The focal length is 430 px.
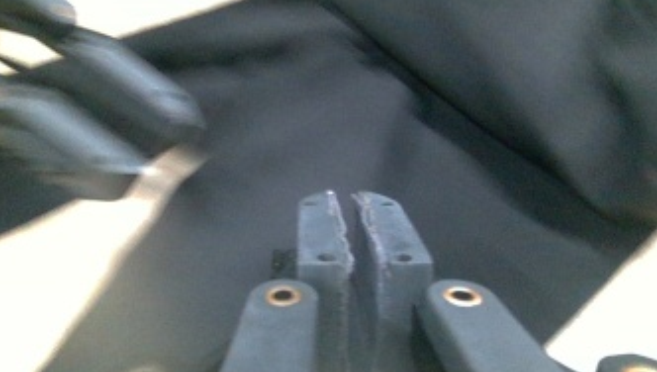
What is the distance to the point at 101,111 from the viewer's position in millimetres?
138

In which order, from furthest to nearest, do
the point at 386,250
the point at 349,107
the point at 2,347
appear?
1. the point at 349,107
2. the point at 2,347
3. the point at 386,250

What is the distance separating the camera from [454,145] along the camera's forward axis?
19.5 centimetres

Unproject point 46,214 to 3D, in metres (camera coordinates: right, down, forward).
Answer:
(-0.124, 0.013, 0.182)

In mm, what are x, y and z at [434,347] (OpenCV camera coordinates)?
(16, 25, 65)

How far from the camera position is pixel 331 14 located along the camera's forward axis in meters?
0.227

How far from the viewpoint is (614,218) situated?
0.164 m

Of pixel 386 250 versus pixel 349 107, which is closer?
pixel 386 250

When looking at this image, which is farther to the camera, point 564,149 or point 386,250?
point 564,149

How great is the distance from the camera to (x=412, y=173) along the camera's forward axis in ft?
0.615

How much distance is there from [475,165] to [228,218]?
0.107 metres

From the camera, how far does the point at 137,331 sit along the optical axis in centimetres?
13.9

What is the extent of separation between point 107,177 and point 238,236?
6.0 cm

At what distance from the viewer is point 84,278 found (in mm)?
163

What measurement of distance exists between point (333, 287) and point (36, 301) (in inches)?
5.70

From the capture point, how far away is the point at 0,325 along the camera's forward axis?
0.155 metres

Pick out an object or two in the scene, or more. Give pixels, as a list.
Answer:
- cloth (501, 84)
